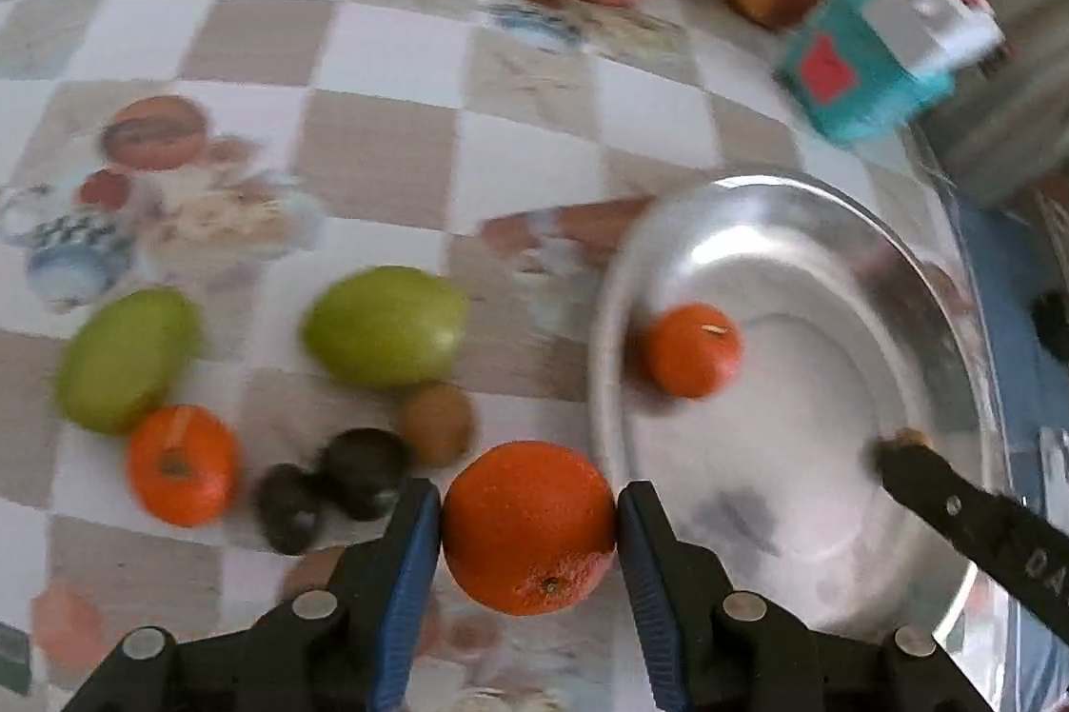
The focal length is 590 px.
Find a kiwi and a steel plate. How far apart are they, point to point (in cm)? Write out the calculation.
Kiwi: at (438, 425), depth ≈ 17.1 cm
Steel plate: at (824, 242), depth ≈ 26.1 cm
Offset across the image ≈ 19.0 cm
Depth offset = 26.1 − 17.1 = 9.0 cm
Straight-line distance = √(offset across the image² + depth offset²) = √(19.0² + 9.0²) = 21.0 cm
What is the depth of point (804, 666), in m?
0.060
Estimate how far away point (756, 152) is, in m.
0.287
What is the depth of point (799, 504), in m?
0.222
